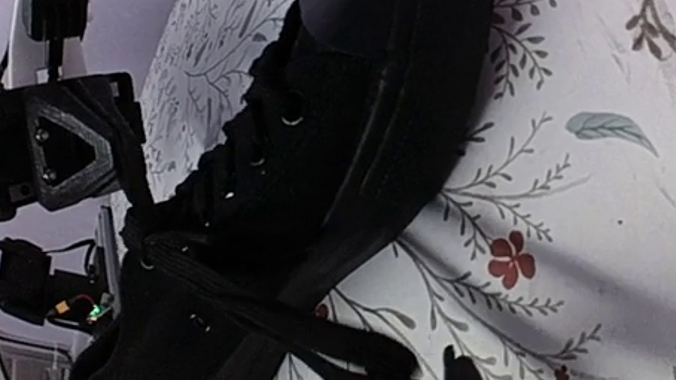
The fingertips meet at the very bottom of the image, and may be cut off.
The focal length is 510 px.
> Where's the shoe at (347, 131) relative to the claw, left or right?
The lateral correction needed for the shoe at (347, 131) is to the left.
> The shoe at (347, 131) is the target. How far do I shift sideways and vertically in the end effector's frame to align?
To center the shoe at (347, 131) on the tool axis, the gripper moves 0.7 in to the left and 1.2 in up.
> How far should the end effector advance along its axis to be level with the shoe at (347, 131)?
The axial distance from the jaws to the shoe at (347, 131) is 2.0 in.
